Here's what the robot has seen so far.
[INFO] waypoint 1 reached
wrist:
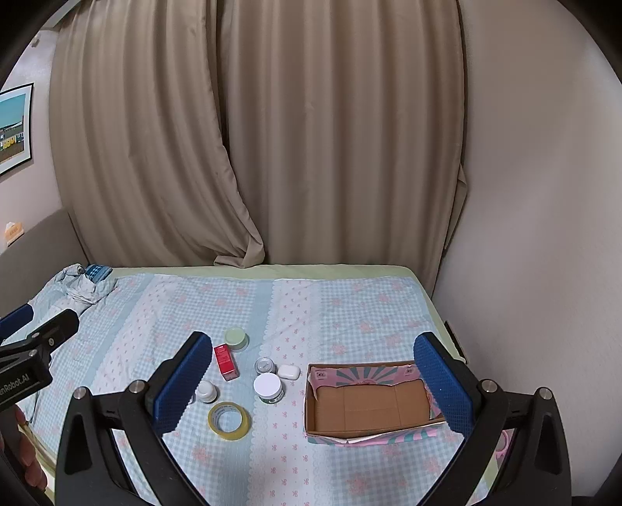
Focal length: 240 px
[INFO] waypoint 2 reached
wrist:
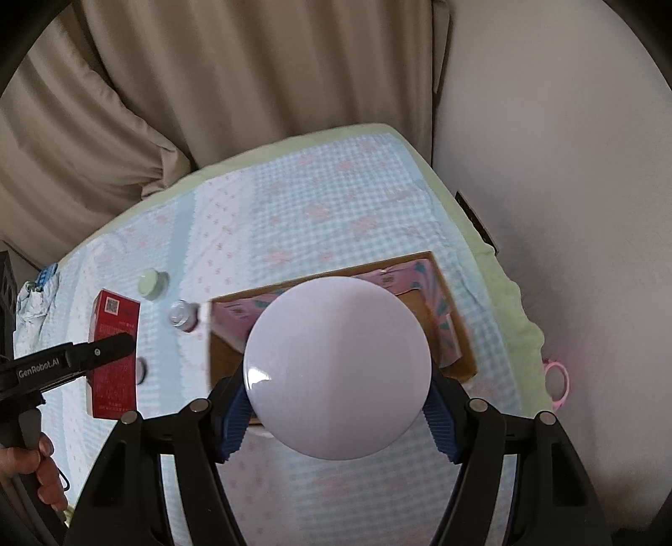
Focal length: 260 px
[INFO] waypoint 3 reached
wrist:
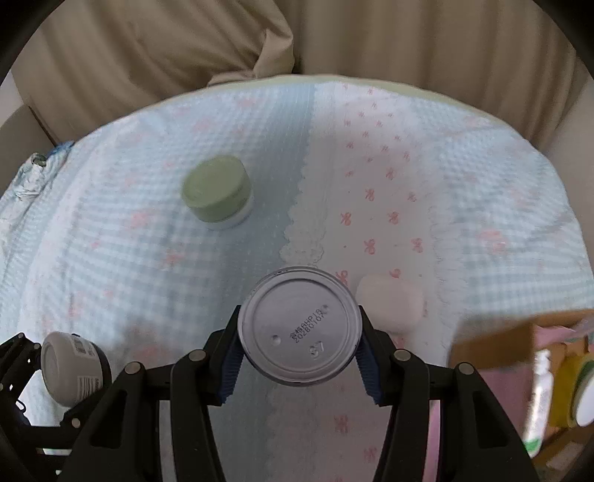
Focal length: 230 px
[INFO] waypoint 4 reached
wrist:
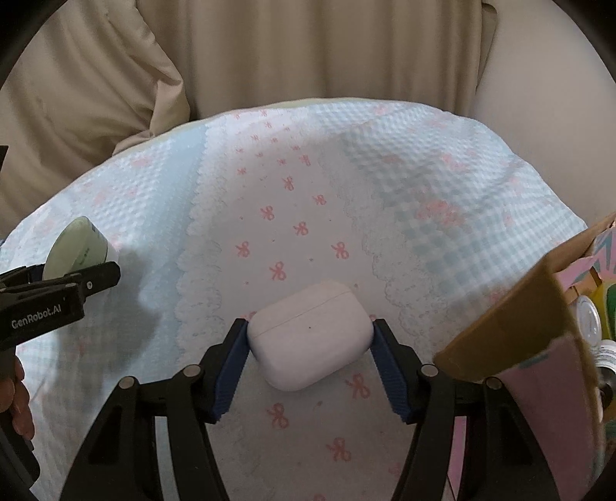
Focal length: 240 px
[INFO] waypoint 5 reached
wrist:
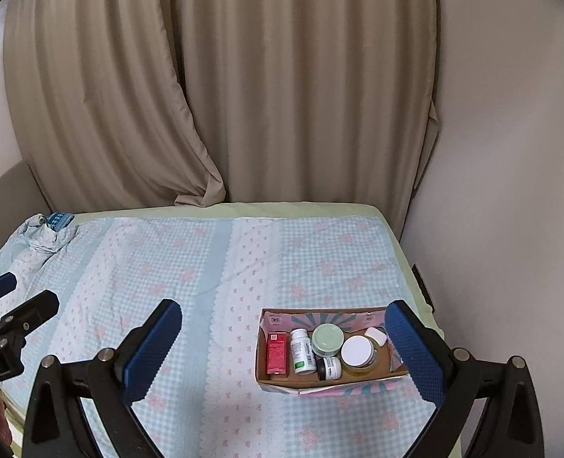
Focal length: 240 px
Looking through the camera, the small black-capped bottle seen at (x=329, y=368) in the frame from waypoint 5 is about 16.9 inches away.
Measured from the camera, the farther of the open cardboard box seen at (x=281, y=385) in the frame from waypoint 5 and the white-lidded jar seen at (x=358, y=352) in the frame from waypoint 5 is the white-lidded jar.
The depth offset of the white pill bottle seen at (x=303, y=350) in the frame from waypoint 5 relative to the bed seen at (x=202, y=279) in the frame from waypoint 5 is -8.1 inches.
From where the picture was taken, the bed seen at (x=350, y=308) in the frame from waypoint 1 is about 30.3 inches away.
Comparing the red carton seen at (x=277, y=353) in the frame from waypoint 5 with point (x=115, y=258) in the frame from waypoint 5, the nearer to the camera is the red carton seen at (x=277, y=353) in the frame from waypoint 5.
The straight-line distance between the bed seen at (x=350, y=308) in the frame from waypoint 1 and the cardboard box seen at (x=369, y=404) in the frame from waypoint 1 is 13.4 inches.
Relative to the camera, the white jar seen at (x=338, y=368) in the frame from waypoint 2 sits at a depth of 3.1 inches.
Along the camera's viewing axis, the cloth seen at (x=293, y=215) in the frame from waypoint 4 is 7.5 inches out.
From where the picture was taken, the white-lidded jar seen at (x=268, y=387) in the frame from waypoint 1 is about 19.8 inches away.
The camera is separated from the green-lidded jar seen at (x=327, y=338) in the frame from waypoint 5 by 18.4 inches.
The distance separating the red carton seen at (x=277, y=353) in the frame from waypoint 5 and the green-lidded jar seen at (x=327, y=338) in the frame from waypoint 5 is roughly 4.4 inches.
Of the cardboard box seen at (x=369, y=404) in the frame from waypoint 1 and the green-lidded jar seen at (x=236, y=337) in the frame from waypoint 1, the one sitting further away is the green-lidded jar.
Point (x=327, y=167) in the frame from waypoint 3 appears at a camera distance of 9.4 inches.
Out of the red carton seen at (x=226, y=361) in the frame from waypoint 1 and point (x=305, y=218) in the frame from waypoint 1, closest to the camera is the red carton seen at (x=226, y=361) in the frame from waypoint 1.
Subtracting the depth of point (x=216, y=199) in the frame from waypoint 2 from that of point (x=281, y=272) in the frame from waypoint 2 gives -4.7 inches.
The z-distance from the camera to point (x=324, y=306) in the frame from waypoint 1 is 30.7 inches.
